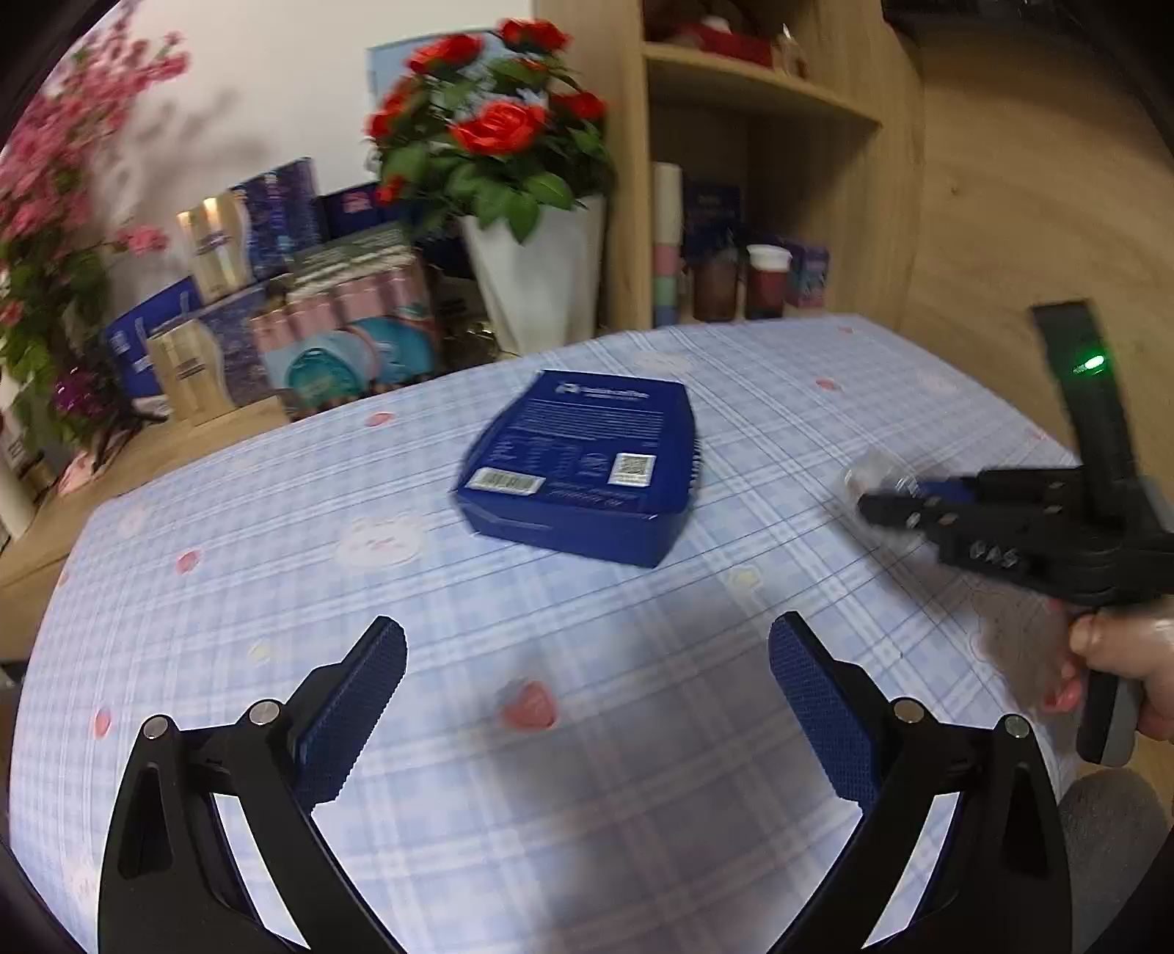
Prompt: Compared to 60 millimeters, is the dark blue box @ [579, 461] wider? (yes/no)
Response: yes

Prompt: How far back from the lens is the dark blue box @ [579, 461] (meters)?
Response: 0.26 meters

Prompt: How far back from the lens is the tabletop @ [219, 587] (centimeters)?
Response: 24 centimeters

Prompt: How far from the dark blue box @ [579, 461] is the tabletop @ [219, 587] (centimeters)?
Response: 28 centimeters

